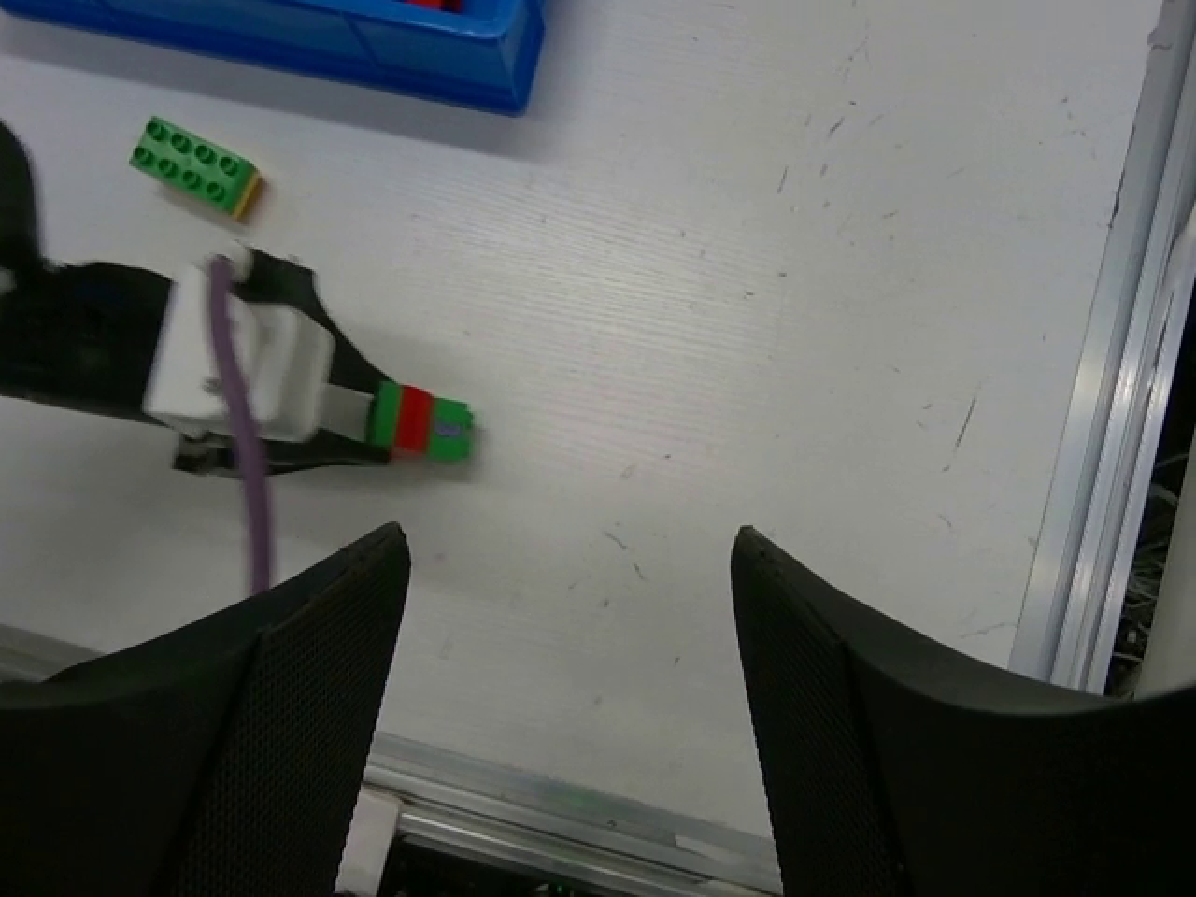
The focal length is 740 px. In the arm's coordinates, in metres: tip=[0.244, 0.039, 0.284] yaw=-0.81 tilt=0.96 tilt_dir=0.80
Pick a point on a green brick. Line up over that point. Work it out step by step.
Green brick: pixel (189, 163)
Spot straight below the gripper: (614, 521)
Offset right in the image ≈ -0.240 m
Offset up in the image ≈ 0.201 m
Image right, in the arm's axes = (cos(yaw), sin(yaw)) = (cos(-0.81), sin(-0.81)) = (0.689, -0.724)
Image up, in the arm's axes = (-sin(yaw), cos(yaw)) = (0.724, 0.689)
Move = offset right · image right + offset up · image up = -0.240 · (0.689, -0.724) + 0.201 · (0.724, 0.689) = (-0.020, 0.312) m
Target = tip + move = (0.244, 0.039) + (-0.020, 0.312) = (0.224, 0.351) m
Length of the move = √((-0.020)² + 0.312²) = 0.313 m
Lined up already (within 0.02 m)? 0.313 ≥ 0.02, so no
